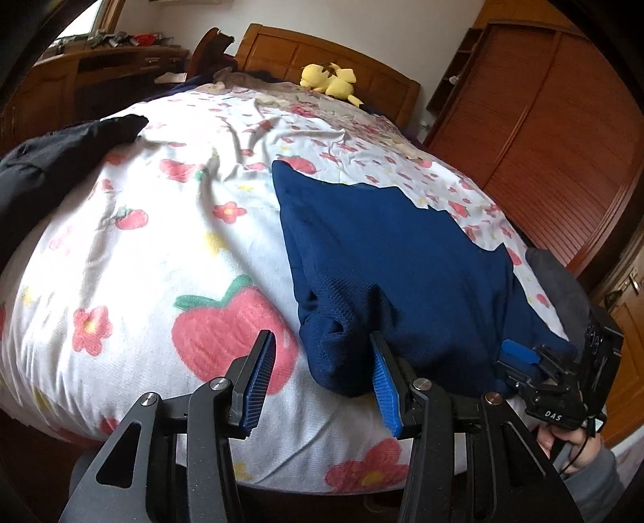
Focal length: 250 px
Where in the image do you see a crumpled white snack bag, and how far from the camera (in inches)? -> not in this picture
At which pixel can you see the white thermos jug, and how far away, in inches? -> not in the image
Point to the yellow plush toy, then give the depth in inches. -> (330, 81), 55 inches
